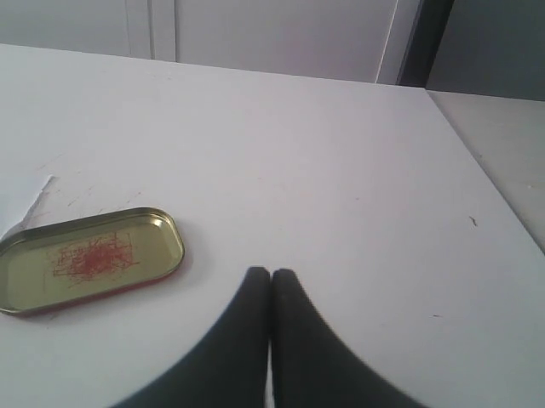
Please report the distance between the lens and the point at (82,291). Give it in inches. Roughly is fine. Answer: 12 inches
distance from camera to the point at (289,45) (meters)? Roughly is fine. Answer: 0.76 meters
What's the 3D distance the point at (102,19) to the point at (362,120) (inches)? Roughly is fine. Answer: 20 inches
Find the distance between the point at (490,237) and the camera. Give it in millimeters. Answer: 397 millimeters
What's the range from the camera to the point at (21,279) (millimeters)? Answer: 319 millimeters
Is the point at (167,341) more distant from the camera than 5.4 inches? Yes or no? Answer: Yes
